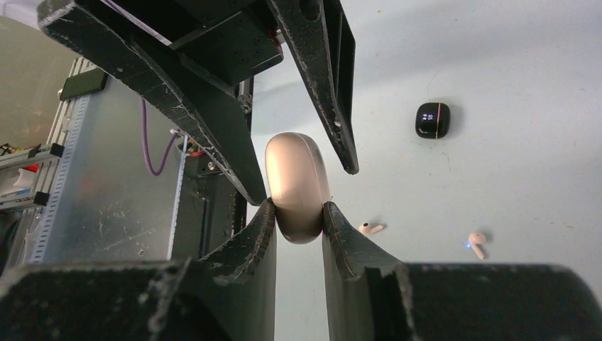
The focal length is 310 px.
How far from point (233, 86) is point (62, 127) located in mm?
843

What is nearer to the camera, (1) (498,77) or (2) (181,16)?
(2) (181,16)

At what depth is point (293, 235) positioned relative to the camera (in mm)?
135

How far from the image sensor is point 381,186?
432 mm

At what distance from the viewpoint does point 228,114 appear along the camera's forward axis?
166mm

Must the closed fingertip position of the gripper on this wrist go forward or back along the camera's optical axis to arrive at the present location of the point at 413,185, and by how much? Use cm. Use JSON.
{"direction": "forward", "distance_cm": 26.8}

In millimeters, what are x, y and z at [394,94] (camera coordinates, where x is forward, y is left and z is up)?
(476, -142, 120)

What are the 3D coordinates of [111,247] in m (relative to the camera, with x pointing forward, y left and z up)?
(0.575, 0.366, -0.144)

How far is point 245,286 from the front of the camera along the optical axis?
6.1 cm

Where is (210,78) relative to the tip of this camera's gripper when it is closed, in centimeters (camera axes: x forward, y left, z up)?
(1.1, 4.8, 6.6)

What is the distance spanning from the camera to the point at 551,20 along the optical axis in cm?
42.9

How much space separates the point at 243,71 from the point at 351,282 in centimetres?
13.7

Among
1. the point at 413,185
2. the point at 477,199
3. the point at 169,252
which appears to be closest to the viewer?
the point at 477,199

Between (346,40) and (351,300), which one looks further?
(346,40)

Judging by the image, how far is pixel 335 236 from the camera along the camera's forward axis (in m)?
0.101

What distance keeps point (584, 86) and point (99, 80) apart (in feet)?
3.202

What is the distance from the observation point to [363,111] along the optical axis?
1.589ft

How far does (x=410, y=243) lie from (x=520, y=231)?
0.124 metres

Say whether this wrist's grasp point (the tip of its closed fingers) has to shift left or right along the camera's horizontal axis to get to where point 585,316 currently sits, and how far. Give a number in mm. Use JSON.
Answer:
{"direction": "right", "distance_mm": 29}

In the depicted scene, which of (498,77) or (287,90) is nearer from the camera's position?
(498,77)

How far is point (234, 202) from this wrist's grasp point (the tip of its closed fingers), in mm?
379

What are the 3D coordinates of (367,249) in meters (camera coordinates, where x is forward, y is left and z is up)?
(0.087, -0.018, -0.022)

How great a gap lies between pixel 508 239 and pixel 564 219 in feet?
0.204

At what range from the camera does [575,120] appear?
37.5 cm

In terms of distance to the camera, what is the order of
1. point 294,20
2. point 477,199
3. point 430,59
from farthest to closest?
1. point 430,59
2. point 477,199
3. point 294,20

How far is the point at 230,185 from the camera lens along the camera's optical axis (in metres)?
0.523

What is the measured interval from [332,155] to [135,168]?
42.0 centimetres
